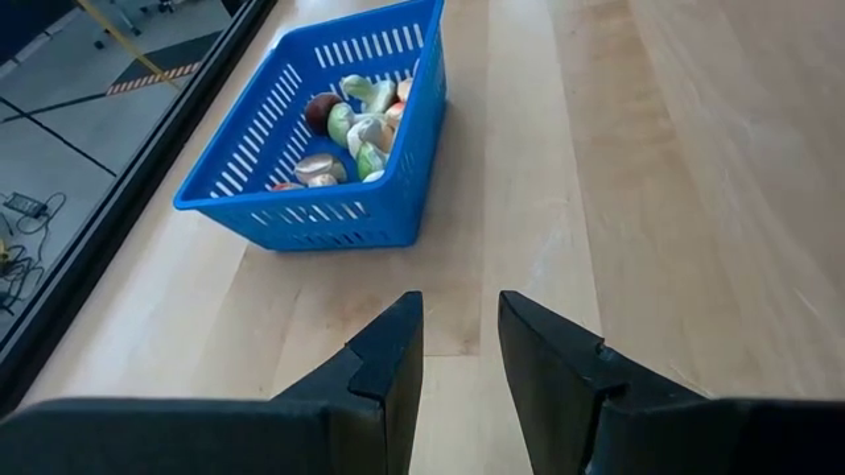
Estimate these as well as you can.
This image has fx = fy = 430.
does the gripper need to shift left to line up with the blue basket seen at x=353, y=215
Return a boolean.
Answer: true
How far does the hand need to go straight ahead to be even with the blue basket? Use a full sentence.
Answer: To be level with the blue basket, the gripper must still advance 3.3 in.
